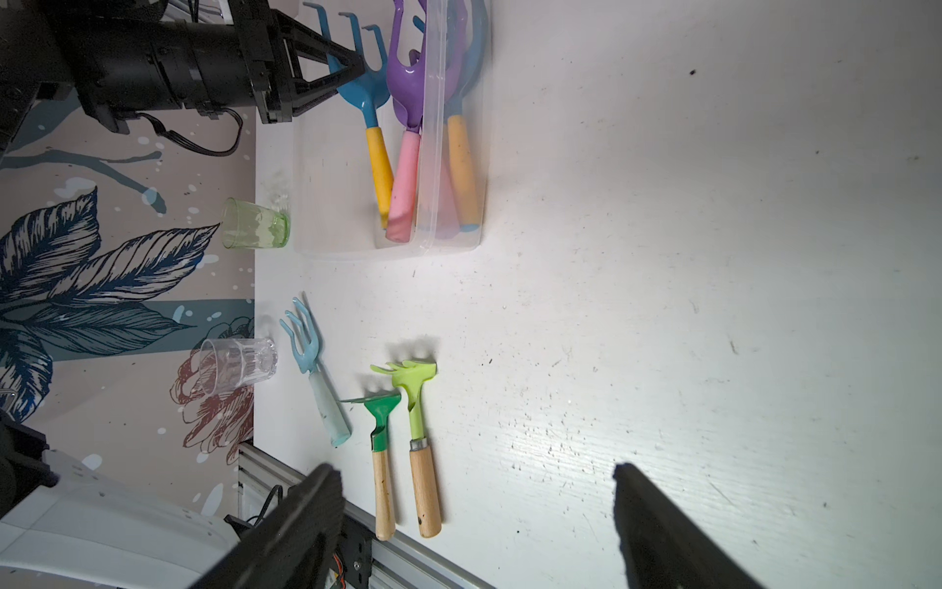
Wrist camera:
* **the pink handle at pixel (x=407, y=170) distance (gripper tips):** 28.9 cm.
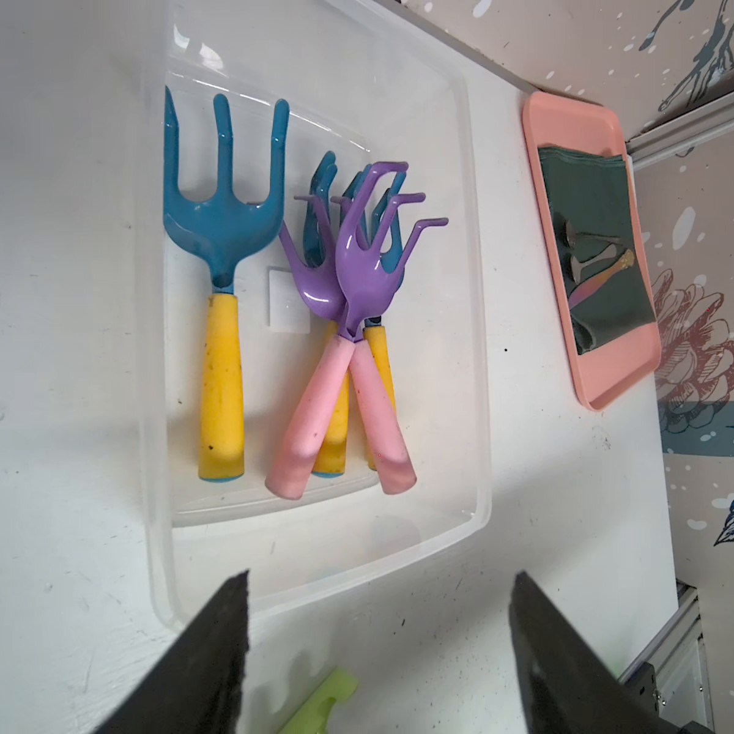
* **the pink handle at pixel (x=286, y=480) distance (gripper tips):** 17.0 cm.
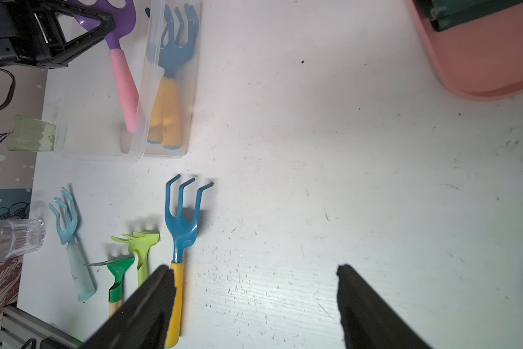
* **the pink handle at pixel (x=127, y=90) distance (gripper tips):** 26.6 cm.
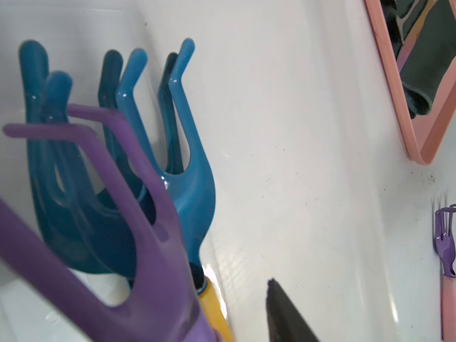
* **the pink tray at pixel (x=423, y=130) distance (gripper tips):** 41.0 cm.
